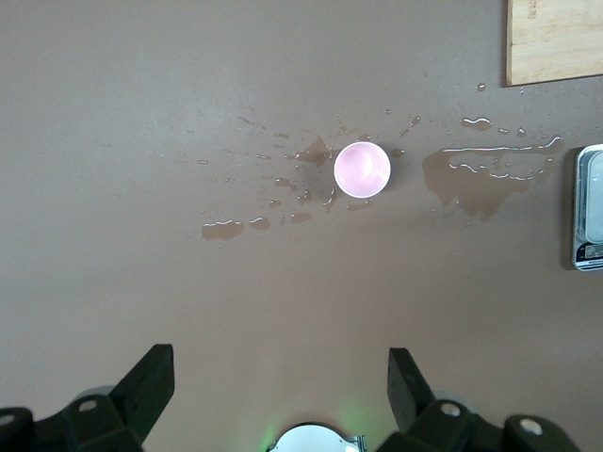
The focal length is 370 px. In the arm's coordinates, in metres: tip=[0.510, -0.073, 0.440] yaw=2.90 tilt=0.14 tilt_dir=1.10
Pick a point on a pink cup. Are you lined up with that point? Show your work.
Pink cup: at (363, 167)
Spot straight below the gripper: (306, 208)
Gap right in the image ≈ 0.083 m
Gap up in the image ≈ 0.069 m
Image right, in the arm's axes = (cos(yaw), sin(yaw)) = (cos(2.90), sin(2.90)) = (-0.971, 0.239)
Image up, in the arm's axes = (-sin(yaw), cos(yaw)) = (-0.239, -0.971)
Move = gap right × image right + gap up × image up = 0.083 × (-0.971, 0.239) + 0.069 × (-0.239, -0.971) = (-0.097, -0.047) m
Goal = tip + move = (0.510, -0.073) + (-0.097, -0.047) = (0.413, -0.120) m
Distance to move = √((-0.097)² + (-0.047)²) = 0.108 m
Lined up (within 0.02 m)? 0.108 ≥ 0.02, so no
